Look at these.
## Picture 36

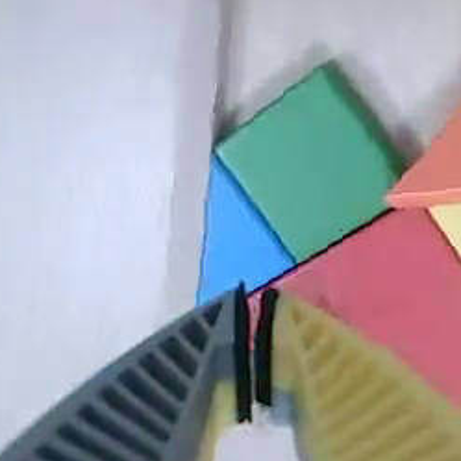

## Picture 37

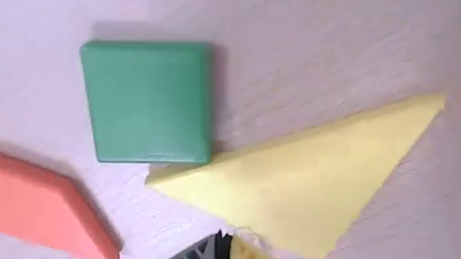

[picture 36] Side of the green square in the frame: right.
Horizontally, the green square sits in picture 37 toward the left.
